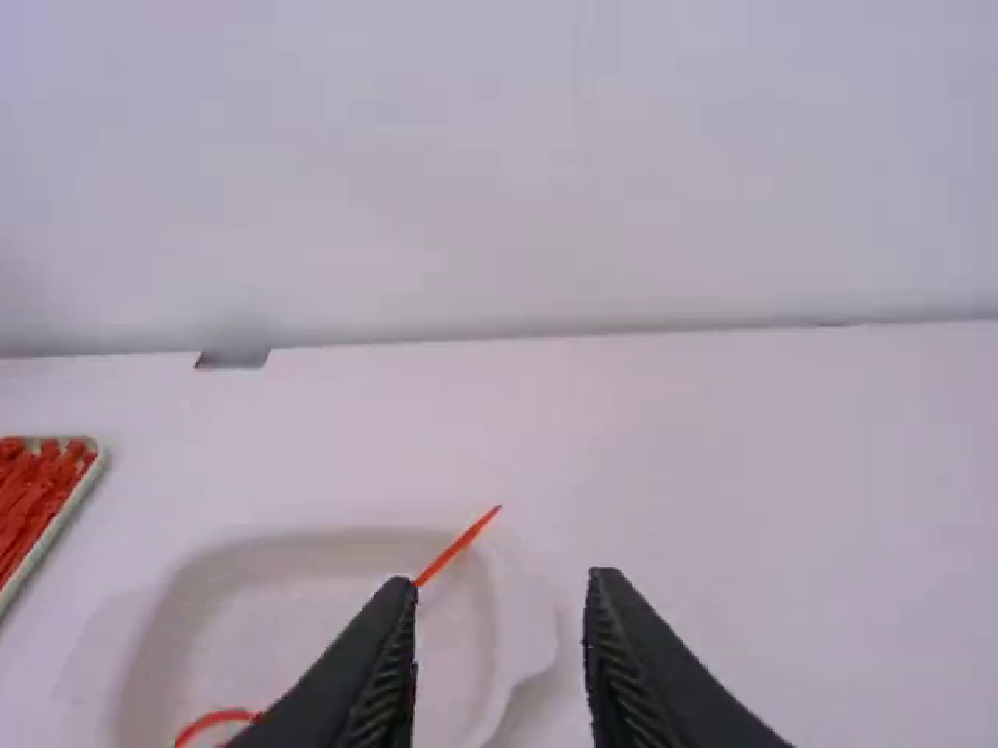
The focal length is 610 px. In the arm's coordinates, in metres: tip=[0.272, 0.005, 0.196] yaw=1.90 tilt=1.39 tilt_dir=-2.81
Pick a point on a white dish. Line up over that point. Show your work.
White dish: pixel (298, 600)
Spot straight below the gripper: below the picture
Gap right in the picture ≈ -0.127 m
Gap up in the picture ≈ 0.157 m
Picture right, in the arm's axes = (cos(yaw), sin(yaw)) = (cos(1.90), sin(1.90)) = (-0.323, 0.946)
Picture up, in the arm's axes = (-sin(yaw), cos(yaw)) = (-0.946, -0.323)
Move = gap right × picture right + gap up × picture up = -0.127 × (-0.323, 0.946) + 0.157 × (-0.946, -0.323) = (-0.108, -0.171) m
New position = tip + move = (0.272, 0.005) + (-0.108, -0.171) = (0.164, -0.166) m
Distance to move = √((-0.108)² + (-0.171)²) = 0.202 m
Lined up already (within 0.02 m)? 0.202 ≥ 0.02, so no
